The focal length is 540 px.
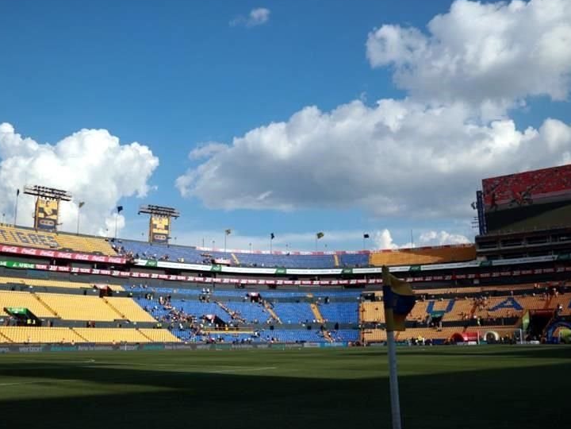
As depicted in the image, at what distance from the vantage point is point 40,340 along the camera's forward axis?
2690 inches

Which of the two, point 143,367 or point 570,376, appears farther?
point 143,367

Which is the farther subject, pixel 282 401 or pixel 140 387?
pixel 140 387

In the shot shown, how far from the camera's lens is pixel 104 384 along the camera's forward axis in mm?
19913

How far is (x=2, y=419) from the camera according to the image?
1145cm

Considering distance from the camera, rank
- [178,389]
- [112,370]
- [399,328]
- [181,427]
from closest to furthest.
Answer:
[399,328] < [181,427] < [178,389] < [112,370]

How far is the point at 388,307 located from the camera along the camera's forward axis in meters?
5.74

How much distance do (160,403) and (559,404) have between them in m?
10.0

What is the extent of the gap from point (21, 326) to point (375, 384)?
62.7 metres

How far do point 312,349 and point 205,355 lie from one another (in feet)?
83.8

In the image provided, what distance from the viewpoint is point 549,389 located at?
55.2ft

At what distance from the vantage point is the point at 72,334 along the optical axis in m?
72.3

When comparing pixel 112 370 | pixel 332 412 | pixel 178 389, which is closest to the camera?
pixel 332 412

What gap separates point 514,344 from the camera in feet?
230

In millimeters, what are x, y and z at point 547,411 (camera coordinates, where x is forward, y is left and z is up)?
(12340, -5876, -4408)

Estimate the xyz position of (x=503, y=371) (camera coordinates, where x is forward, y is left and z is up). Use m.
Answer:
(24.72, -9.79, -7.06)

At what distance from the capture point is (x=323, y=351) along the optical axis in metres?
60.6

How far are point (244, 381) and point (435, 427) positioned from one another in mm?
12183

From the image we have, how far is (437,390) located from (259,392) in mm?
5585

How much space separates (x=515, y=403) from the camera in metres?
13.6

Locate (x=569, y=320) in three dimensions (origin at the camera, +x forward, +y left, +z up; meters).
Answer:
(80.74, -41.51, -15.54)

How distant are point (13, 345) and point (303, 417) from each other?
5794 cm

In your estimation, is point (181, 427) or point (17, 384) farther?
point (17, 384)
